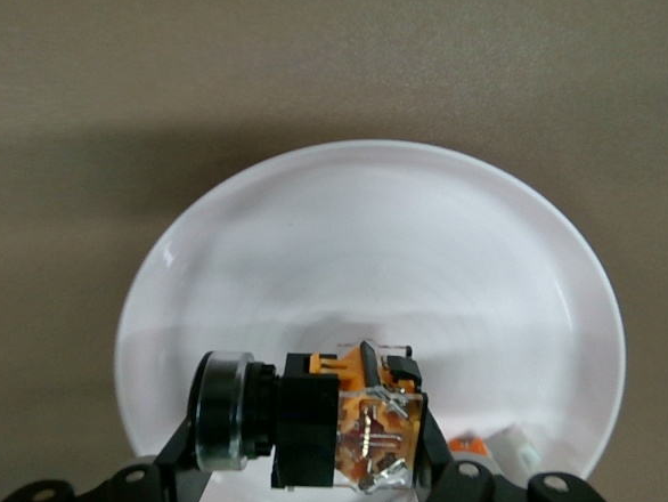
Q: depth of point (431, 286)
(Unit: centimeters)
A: 15.3
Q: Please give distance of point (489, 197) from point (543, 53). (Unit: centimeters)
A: 4.7
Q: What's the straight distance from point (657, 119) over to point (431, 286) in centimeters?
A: 8.9
